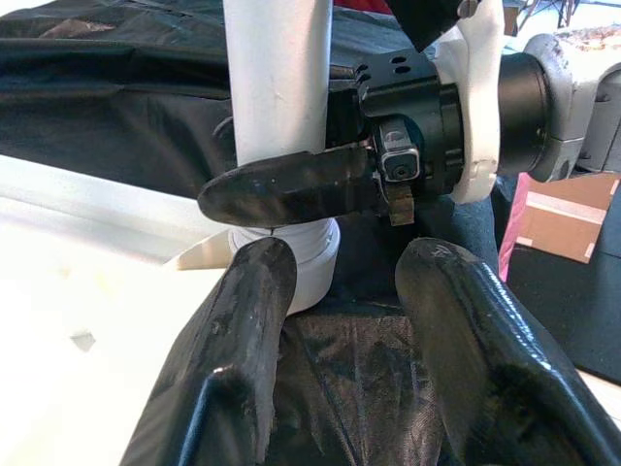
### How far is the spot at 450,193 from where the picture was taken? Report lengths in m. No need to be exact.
0.15

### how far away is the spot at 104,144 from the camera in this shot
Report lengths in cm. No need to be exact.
30

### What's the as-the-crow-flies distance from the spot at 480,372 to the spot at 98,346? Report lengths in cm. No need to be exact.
16

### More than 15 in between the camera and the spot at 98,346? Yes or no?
No.

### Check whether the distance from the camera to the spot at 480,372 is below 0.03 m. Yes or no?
No.

